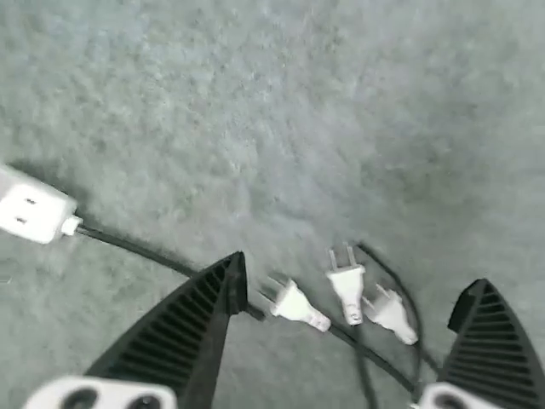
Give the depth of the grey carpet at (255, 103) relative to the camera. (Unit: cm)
About 24.3 cm.

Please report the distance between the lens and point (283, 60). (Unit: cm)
About 24.2 cm.

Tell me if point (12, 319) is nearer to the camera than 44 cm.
Yes.

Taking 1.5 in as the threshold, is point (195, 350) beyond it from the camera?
Yes.

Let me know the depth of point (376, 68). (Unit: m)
About 0.248 m.

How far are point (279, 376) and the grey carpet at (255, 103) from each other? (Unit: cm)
About 18.1 cm.

